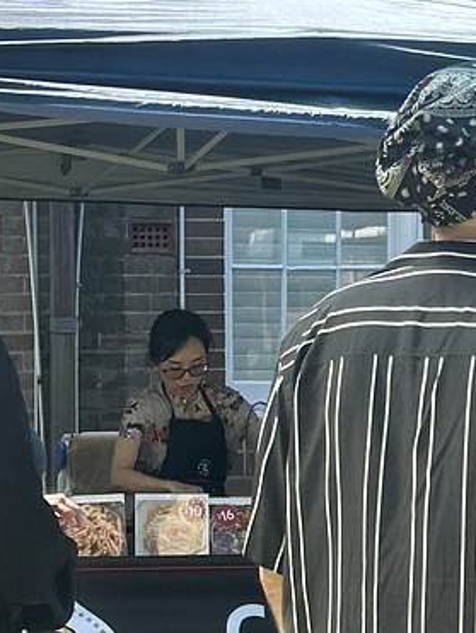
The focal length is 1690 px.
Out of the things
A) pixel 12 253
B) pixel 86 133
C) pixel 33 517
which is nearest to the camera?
pixel 33 517

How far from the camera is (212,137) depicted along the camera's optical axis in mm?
6834

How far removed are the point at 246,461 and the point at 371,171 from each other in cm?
139

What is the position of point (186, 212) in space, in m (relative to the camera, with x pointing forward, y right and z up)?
(8.45, -0.25, 0.51)

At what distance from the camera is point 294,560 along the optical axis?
94.4 inches

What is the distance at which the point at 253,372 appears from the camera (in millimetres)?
8699

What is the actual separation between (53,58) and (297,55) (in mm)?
683

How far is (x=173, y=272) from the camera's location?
333 inches

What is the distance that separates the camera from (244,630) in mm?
5098

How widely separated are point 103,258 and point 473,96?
20.2ft

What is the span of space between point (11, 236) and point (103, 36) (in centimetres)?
367

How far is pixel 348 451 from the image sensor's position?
2.28 metres

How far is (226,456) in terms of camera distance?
6.98 m

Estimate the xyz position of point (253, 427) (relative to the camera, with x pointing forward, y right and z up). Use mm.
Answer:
(7100, 64, -467)

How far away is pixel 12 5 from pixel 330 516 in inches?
113

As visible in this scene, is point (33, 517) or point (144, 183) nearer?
point (33, 517)

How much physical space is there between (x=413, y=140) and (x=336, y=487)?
1.58 feet

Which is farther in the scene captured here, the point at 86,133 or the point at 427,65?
the point at 86,133

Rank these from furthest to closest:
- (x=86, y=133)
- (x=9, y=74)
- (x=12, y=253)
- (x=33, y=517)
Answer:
1. (x=12, y=253)
2. (x=86, y=133)
3. (x=9, y=74)
4. (x=33, y=517)

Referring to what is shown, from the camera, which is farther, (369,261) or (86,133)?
(369,261)

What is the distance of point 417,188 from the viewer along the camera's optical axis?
2295mm

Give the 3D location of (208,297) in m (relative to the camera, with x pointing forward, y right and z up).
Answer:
(8.52, -0.15, 0.09)

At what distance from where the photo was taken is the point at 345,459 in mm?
2283
